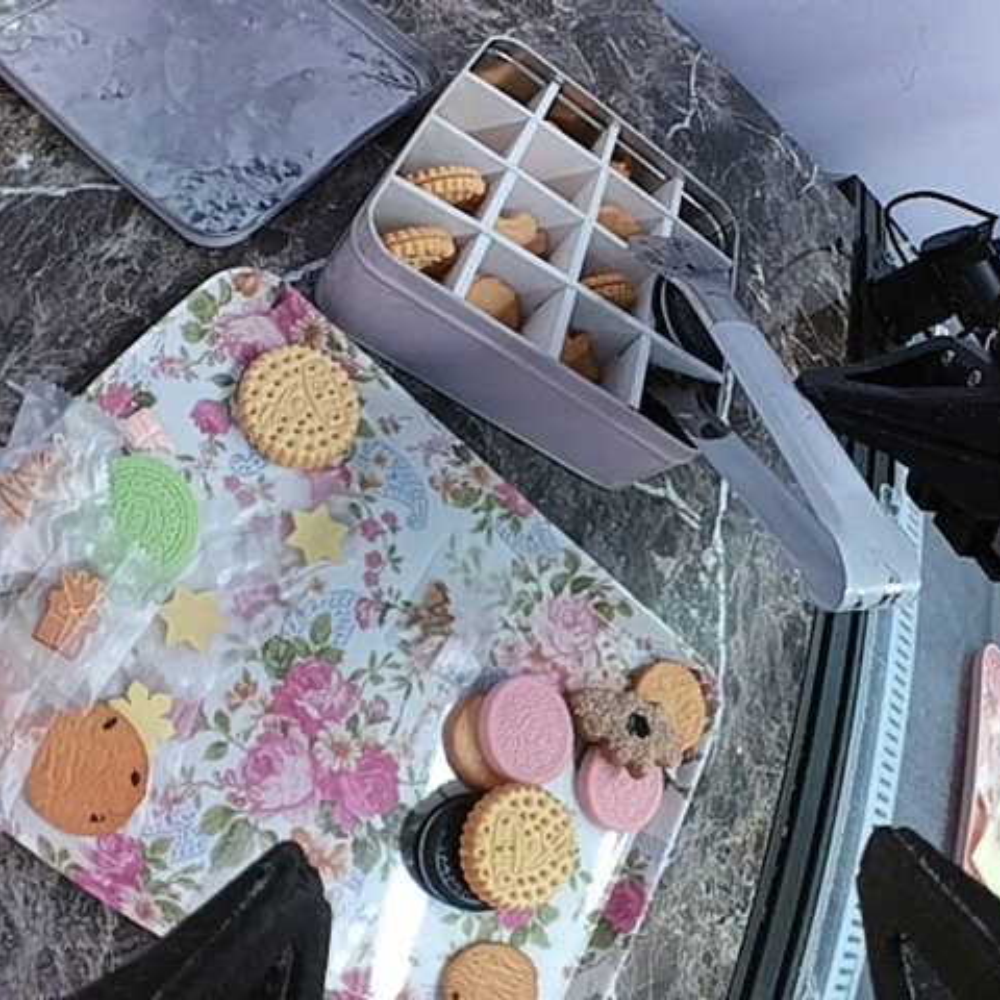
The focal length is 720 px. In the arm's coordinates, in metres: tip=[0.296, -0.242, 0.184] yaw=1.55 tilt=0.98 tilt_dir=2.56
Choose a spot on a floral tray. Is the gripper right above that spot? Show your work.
Floral tray: pixel (313, 740)
Where the gripper would land: (294, 806)
Gap right in the image ≈ 0.006 m
Gap up in the image ≈ 0.024 m
Image right, in the arm's axes = (cos(yaw), sin(yaw)) = (cos(1.55), sin(1.55)) = (0.021, 1.000)
Image up, in the arm's axes = (-sin(yaw), cos(yaw)) = (-1.000, 0.021)
Move = gap right × image right + gap up × image up = 0.006 × (0.021, 1.000) + 0.024 × (-1.000, 0.021) = (-0.024, 0.007) m
Goal = tip + move = (0.296, -0.242) + (-0.024, 0.007) = (0.272, -0.235) m
Length of the move = √((-0.024)² + 0.007²) = 0.025 m
Lined up (within 0.02 m)? 0.025 ≥ 0.02, so no
